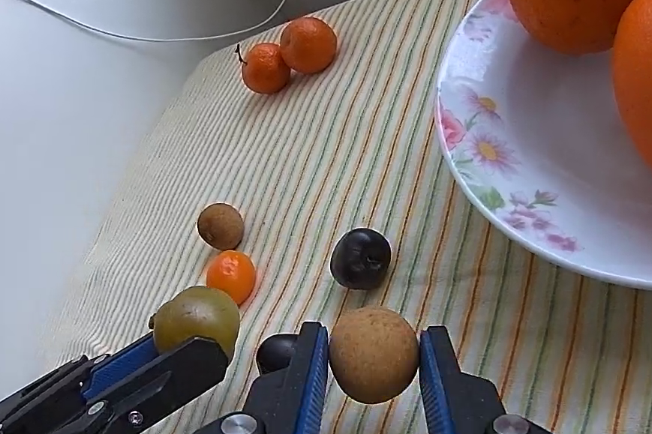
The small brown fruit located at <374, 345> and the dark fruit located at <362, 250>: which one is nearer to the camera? the small brown fruit
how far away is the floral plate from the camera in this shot 6.2 inches
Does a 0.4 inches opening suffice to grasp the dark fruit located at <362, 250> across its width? no
